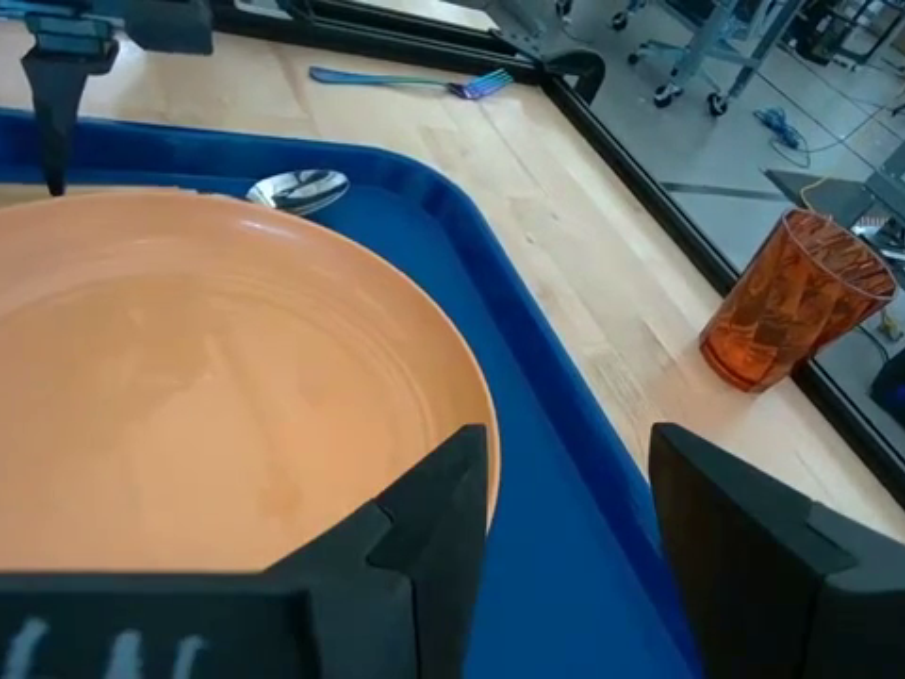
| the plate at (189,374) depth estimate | 26cm |
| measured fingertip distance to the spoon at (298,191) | 31cm |
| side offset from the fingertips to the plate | left by 15cm |
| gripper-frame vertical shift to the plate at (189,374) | down by 5cm |
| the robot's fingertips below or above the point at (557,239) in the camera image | below |
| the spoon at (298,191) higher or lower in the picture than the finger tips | higher |
